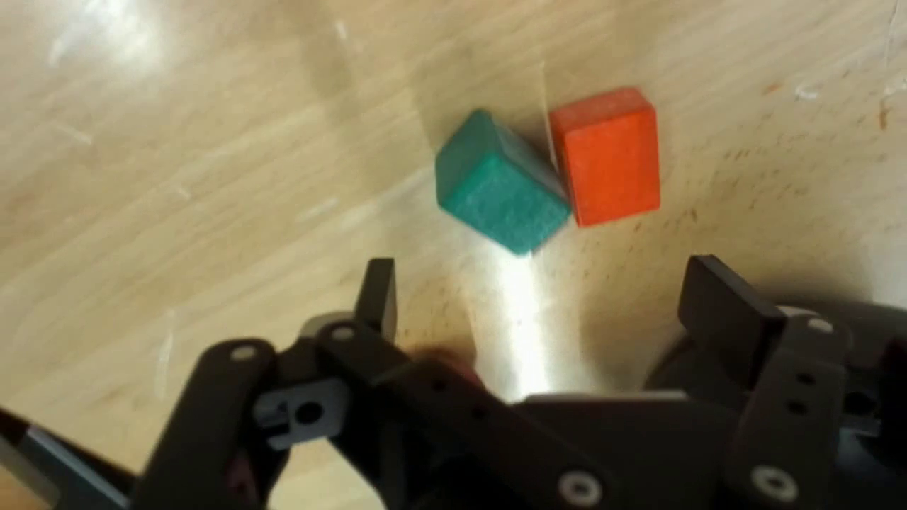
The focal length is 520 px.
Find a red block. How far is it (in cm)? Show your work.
Location: (611, 159)
Edge pixels: (595, 96), (627, 216)
Apparent size = √((627 − 595)² + (216 − 96)²) = 124 px
Physical size ≈ 3.9 cm
Distance = focal length × physical size / apparent size = 520 × 3.9 / 124 = 16.4 cm
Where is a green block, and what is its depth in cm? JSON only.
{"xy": [503, 187], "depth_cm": 14.3}
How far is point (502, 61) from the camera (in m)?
0.16
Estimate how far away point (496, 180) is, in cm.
14.2
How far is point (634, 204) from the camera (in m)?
0.16
